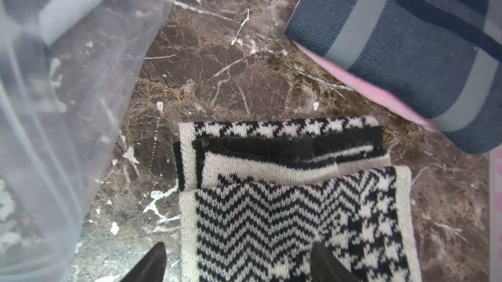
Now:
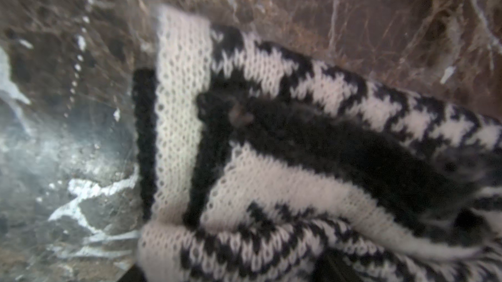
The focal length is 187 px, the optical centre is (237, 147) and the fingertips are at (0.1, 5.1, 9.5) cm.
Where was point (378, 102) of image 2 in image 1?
[265, 127]
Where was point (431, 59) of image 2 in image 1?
[302, 102]
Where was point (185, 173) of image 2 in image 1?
[193, 171]
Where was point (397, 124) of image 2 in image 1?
[279, 133]
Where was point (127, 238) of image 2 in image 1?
[176, 219]
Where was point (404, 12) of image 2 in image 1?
[276, 91]
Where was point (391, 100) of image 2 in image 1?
[272, 125]
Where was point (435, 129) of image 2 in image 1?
[302, 130]
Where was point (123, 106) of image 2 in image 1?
[170, 156]
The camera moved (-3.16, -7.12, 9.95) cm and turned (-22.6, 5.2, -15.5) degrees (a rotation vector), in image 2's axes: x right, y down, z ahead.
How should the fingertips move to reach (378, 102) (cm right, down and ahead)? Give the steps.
In image 1: (265, 127)
Lens distortion: small
With the camera's turn undone = (265, 127) rotated by (22.6, -5.2, 15.5) degrees = (266, 54)
Disparity in x = 266 − 378 = -112 px
Pixels from centre = 266 − 237 = 29 px
Depth = (focal length × move right − pixels from centre × move ahead) ÷ disparity = (187 × (-3.16) − 29 × 9.95) ÷ (-112) = (-590.92 − 288.55) ÷ (-112) = -879.47 ÷ (-112) = 7.9 cm
Right of the camera = (x − centre x) × depth ÷ focal length = (378 − 237) × 7.9 ÷ 187 = 6.0 cm
Down from the camera = (y − centre y) × depth ÷ focal length = (102 − 147) × 7.9 ÷ 187 = -1.9 cm
Offset = (right, down, depth) − fingertips = (6.0, -1.9, 7.9) − (0.1, 5.1, 9.5) = (5.9, -7.0, -1.6) cm
Would closing now pinch that exact spot? no
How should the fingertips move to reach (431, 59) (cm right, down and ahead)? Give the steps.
In image 1: (302, 102)
Lens distortion: small
With the camera's turn undone = (302, 102) rotated by (22.6, -5.2, 15.5) degrees = (315, 36)
Disparity in x = 315 − 431 = -116 px
Pixels from centre = 315 − 237 = 78 px
Depth = (focal length × move right − pixels from centre × move ahead) ÷ disparity = (187 × (-3.16) − 78 × 9.95) ÷ (-116) = (-590.92 − 776.1) ÷ (-116) = -1367.02 ÷ (-116) = 11.8 cm
Right of the camera ≈ 12.3 cm
Down from the camera ≈ -5.2 cm
Offset = (right, down, depth) − fingertips = (12.3, -5.2, 11.8) − (0.1, 5.1, 9.5) = (12.2, -10.3, 2.3) cm
Would closing now pinch that exact spot? no
